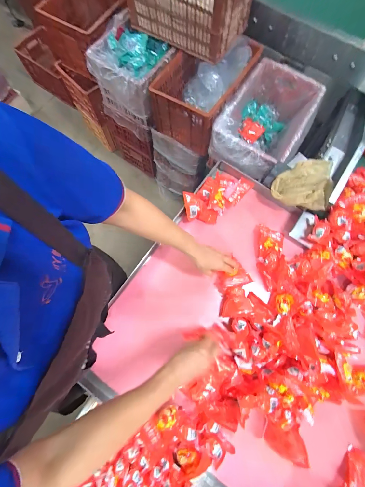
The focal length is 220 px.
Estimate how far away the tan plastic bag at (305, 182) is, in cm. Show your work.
Edges: (270, 187), (332, 187)
Real size ≈ 19.8 cm
Size in pixels = 332 - 270 = 62 px
Depth = focal length * real size / size in pixels = 220 * 19.8 / 62 = 70.3 cm
